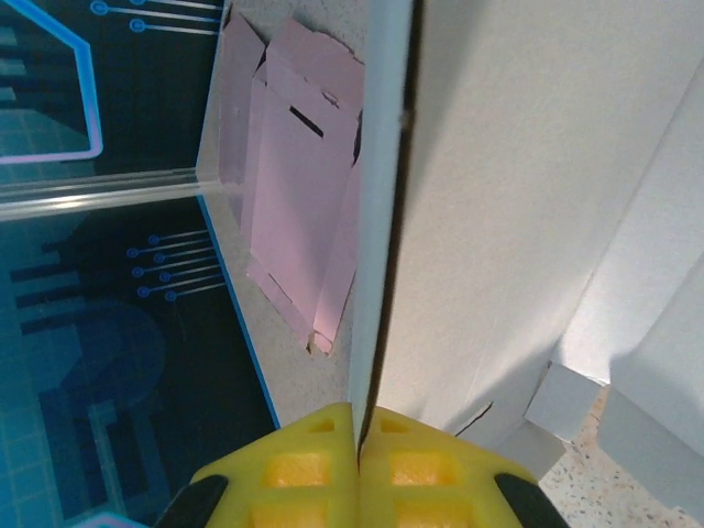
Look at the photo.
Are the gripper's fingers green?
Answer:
No, they're yellow.
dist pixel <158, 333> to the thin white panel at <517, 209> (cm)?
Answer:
It comes to 70 cm.
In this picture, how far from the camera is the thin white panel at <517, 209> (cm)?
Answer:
12 cm, roughly.
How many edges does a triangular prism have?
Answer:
Nine edges.
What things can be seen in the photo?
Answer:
Yellow gripper fingers, a flattened pink cardboard piece, white cardboard panels, a dark blue surface with circuit-like patterns, and a speckled surface.
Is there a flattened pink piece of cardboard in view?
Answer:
Yes, there is.
